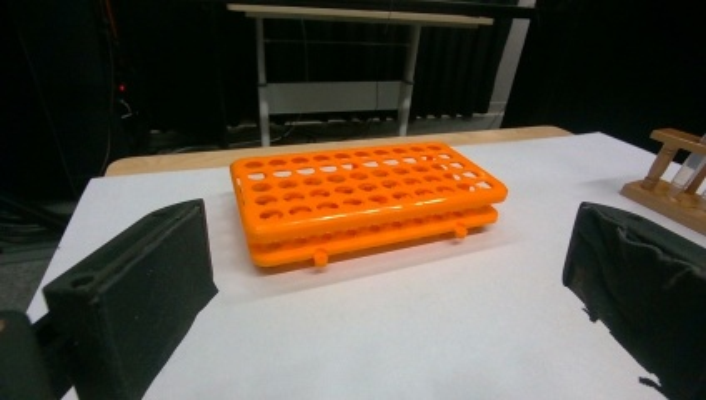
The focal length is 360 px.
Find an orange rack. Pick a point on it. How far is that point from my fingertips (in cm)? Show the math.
Where the fingertips would meet: at (383, 224), depth: about 11.4 cm
Orange rack: at (337, 202), depth: about 30.2 cm
Forward = object depth - fingertip depth = 30.2 - 11.4 = 18.8 cm
Right of the fingertips: about -2.3 cm
Down from the fingertips: about -0.6 cm
Straight-line distance = sqrt(forward^2 + right^2 + down^2) = sqrt(18.8^2 + (-2.3)^2 + (-0.6)^2) = 18.9 cm
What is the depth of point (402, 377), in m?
0.221
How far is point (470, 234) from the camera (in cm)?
35.8
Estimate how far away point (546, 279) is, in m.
0.308
